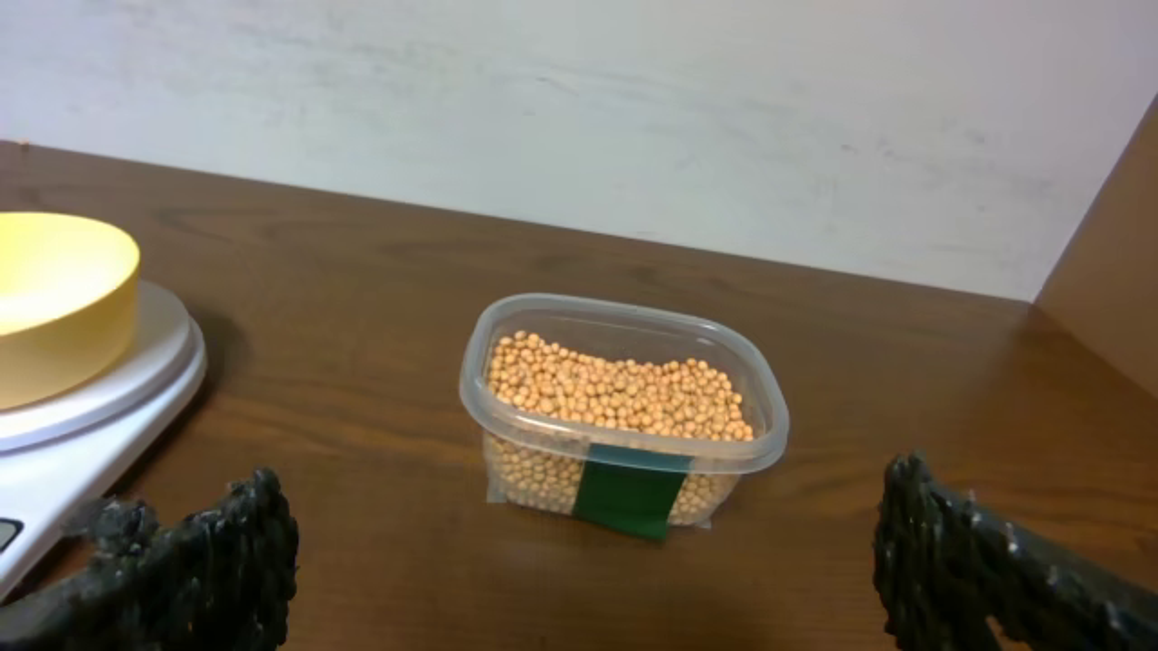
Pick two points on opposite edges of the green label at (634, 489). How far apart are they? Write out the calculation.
Physical size ≈ 4.5 cm
Opposite edges: (583, 476), (673, 499)
Size in the image = √((673 - 583)² + (499 - 476)²) = 93 px
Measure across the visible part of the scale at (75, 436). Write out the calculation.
Physical size ≈ 4.5 cm
Opposite edges: (39, 402), (118, 476)
Size in the image = √((118 - 39)² + (476 - 402)²) = 108 px
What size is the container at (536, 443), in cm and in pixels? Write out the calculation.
Physical size ≈ 15.2 cm
Opposite edges: (460, 391), (786, 436)
Size in the image = √((786 - 460)² + (436 - 391)²) = 329 px
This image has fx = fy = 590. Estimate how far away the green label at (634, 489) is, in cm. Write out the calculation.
Distance from the camera = focal length × physical size / size in the image = 590 × 4.5 / 93 = 28.5 cm
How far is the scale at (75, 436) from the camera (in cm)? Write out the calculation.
Distance from the camera = focal length × physical size / size in the image = 590 × 4.5 / 108 = 24.6 cm
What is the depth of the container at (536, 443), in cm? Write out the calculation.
Distance from the camera = focal length × physical size / size in the image = 590 × 15.2 / 329 = 27.3 cm
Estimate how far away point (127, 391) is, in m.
0.274
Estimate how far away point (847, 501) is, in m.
0.340
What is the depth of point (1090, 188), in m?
0.609
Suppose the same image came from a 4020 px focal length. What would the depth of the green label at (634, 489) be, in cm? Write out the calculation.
Distance from the camera = focal length × physical size / size in the image = 4020 × 4.5 / 93 = 194.5 cm
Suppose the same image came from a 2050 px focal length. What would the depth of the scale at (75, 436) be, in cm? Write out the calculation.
Distance from the camera = focal length × physical size / size in the image = 2050 × 4.5 / 108 = 85.4 cm
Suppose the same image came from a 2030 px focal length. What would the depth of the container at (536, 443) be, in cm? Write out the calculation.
Distance from the camera = focal length × physical size / size in the image = 2030 × 15.2 / 329 = 93.8 cm
